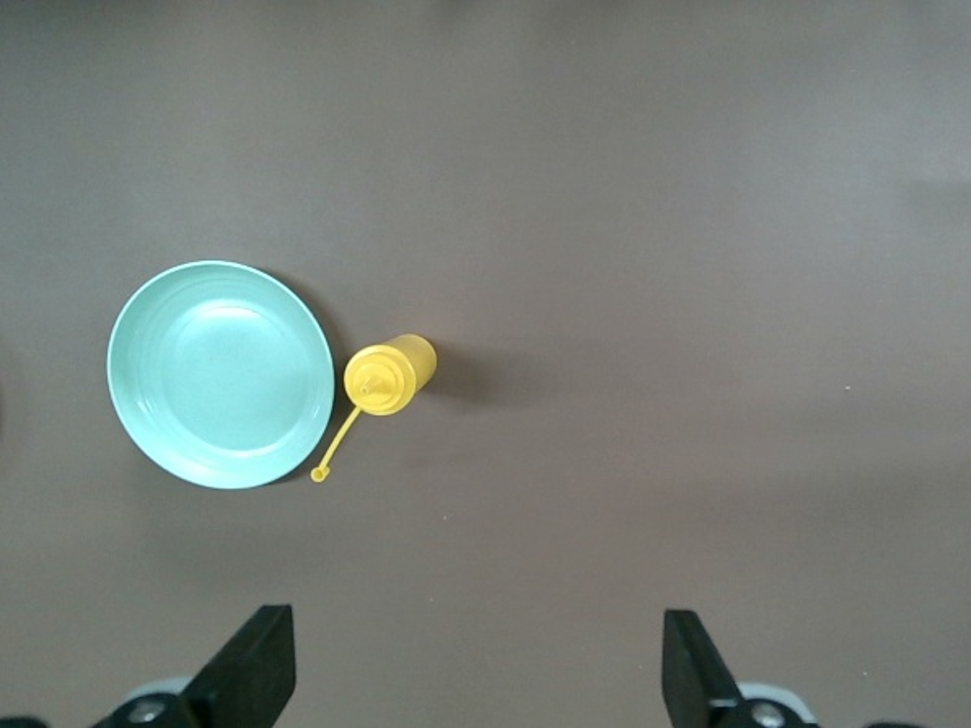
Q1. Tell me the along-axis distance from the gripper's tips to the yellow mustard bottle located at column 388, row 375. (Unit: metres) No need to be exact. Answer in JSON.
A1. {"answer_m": 0.26}

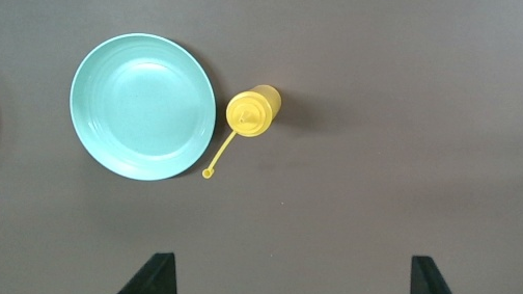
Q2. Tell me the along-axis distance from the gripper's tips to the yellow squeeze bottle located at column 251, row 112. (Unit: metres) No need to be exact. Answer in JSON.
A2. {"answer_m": 0.25}

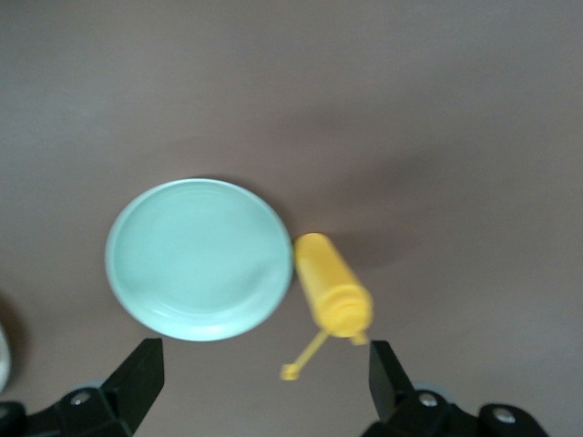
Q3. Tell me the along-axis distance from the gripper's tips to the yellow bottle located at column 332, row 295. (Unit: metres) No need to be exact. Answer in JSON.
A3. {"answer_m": 0.13}

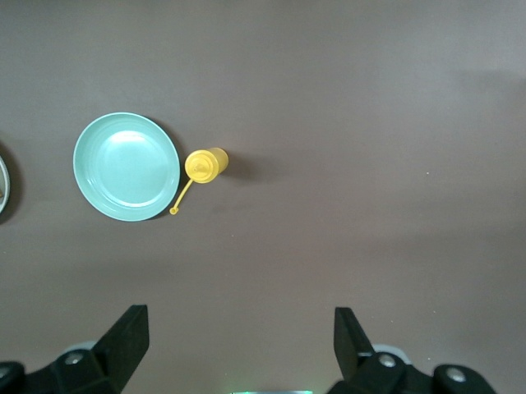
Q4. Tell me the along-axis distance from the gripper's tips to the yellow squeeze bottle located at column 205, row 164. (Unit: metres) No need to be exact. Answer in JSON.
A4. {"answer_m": 0.29}

